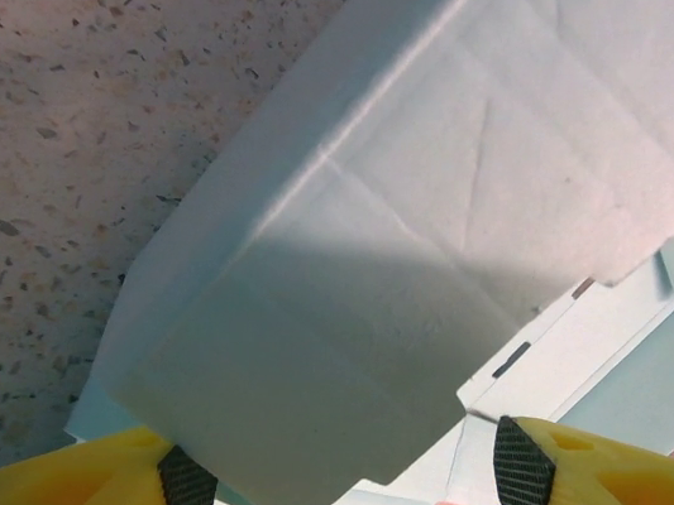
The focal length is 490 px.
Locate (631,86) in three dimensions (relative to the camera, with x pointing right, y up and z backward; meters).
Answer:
(0.037, 0.021, -0.060)

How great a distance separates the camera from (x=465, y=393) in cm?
20.0

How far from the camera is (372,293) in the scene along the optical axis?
6.8 centimetres

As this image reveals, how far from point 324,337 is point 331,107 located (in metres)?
0.03

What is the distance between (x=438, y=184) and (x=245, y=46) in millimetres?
122

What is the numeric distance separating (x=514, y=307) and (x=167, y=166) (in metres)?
0.11

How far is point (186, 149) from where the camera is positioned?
0.15 meters

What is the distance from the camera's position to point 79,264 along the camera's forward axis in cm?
13.0

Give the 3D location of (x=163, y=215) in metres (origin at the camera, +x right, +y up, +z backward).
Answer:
(-0.050, 0.011, -0.143)

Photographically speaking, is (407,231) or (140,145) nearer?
(407,231)

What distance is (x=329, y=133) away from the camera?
0.06 meters

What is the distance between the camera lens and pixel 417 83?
2.32 inches

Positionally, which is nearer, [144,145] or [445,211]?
[445,211]

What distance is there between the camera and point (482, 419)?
0.679 ft

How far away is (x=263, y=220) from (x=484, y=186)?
2.9 centimetres

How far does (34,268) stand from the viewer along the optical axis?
0.408 feet

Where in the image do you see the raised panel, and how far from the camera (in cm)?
[452,211], 6.4 cm

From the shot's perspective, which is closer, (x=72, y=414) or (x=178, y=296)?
(x=178, y=296)
